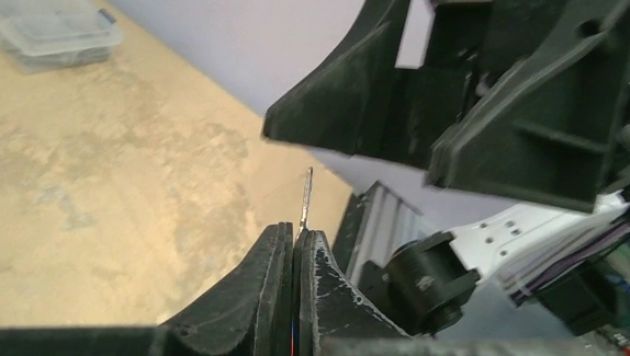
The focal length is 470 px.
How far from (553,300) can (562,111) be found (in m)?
0.766

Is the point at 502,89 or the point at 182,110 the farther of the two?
the point at 182,110

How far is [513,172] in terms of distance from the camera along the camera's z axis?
0.508ft

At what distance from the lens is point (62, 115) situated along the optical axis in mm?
519

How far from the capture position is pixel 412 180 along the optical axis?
0.791 metres

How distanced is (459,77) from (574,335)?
0.813 m

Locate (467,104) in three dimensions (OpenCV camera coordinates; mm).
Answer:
(69, -33, 211)

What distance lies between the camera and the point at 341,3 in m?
0.670

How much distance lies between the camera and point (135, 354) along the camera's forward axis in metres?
0.033

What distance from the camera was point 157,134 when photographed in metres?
0.588

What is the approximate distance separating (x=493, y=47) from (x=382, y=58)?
0.162 feet

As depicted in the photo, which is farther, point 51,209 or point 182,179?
point 182,179

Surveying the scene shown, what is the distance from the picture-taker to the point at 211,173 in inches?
23.47

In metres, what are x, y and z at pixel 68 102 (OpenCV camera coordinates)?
(-0.282, -0.087, 0.538)

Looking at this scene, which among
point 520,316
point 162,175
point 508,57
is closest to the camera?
point 508,57

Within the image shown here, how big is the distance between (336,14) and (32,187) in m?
0.454

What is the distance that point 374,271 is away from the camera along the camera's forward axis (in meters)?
0.627

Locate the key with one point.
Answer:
(305,195)
